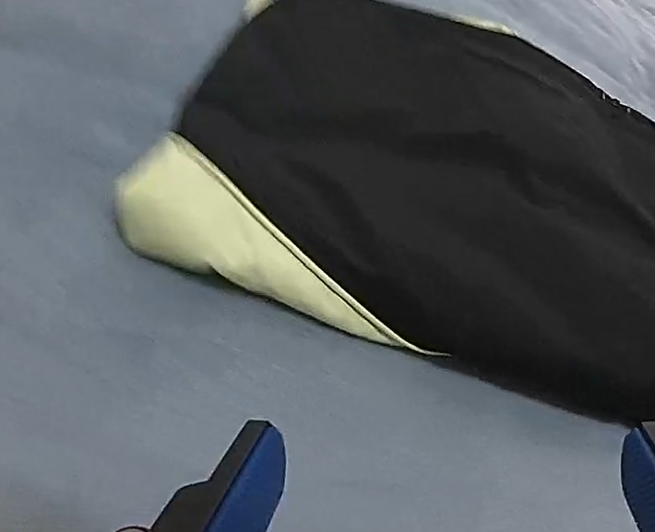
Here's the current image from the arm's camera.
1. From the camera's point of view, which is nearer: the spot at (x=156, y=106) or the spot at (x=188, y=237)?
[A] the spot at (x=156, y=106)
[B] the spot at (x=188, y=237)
B
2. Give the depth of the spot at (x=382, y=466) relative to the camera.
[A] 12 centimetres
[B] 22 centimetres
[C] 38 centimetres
B
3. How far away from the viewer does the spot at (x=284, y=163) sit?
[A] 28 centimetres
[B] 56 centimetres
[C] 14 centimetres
A
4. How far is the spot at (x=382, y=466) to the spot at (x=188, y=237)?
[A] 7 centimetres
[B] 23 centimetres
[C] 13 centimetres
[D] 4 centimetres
C
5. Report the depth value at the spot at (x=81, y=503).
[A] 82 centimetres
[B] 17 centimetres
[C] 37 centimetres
B
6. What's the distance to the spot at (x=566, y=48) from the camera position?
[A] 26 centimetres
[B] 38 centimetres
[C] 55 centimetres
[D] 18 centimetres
C
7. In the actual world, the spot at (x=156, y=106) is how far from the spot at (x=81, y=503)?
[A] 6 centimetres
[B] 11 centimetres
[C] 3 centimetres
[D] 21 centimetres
D
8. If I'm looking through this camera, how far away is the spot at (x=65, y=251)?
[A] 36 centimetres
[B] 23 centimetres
B
